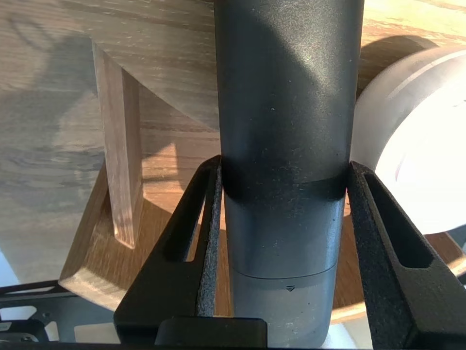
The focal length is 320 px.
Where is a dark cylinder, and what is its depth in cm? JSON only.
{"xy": [287, 42], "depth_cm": 9.6}
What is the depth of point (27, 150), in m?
0.761
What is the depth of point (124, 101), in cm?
18.1
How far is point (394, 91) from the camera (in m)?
0.121
